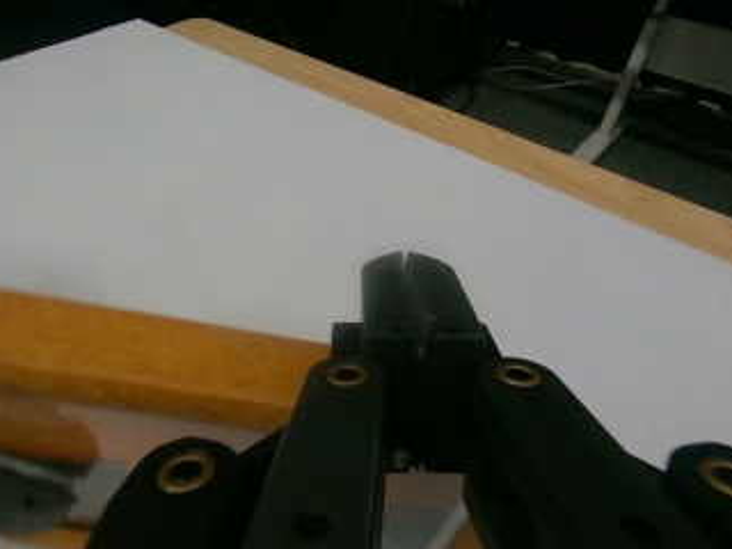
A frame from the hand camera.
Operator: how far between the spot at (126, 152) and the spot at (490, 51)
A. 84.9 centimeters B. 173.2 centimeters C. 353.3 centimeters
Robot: B. 173.2 centimeters
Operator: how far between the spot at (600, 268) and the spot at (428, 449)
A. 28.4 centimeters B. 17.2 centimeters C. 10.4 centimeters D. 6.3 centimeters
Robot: A. 28.4 centimeters
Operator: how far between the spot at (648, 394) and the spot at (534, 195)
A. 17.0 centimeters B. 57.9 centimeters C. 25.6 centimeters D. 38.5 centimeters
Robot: A. 17.0 centimeters
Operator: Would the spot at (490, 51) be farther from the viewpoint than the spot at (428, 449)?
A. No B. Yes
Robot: B. Yes
